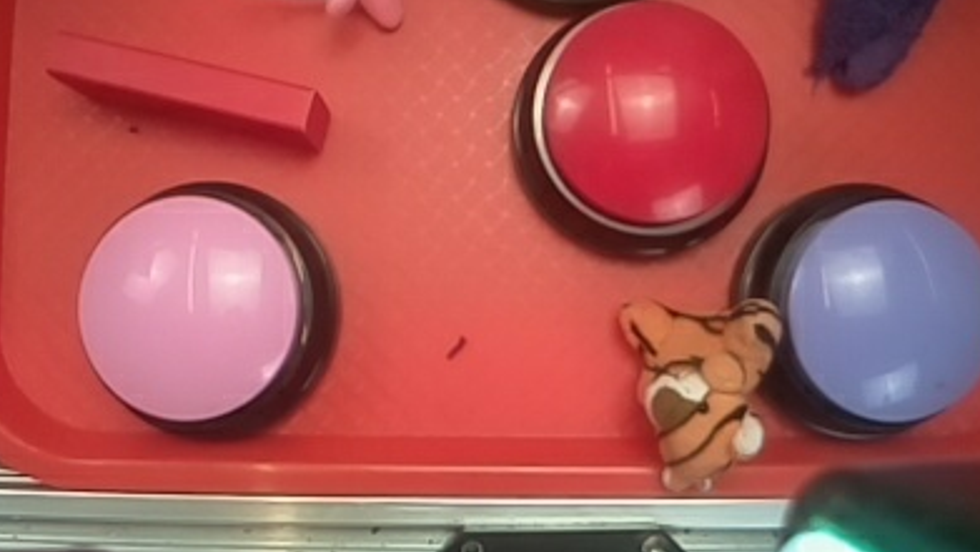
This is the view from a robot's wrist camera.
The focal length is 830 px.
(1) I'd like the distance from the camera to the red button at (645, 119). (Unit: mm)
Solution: 266
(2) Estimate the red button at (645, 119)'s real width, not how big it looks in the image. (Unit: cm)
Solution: 7.9
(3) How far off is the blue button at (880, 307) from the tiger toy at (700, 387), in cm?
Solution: 6.5
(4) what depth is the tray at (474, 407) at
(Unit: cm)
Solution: 29.0
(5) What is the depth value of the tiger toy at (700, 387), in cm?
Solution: 26.6
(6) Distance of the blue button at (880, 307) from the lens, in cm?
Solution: 26.7
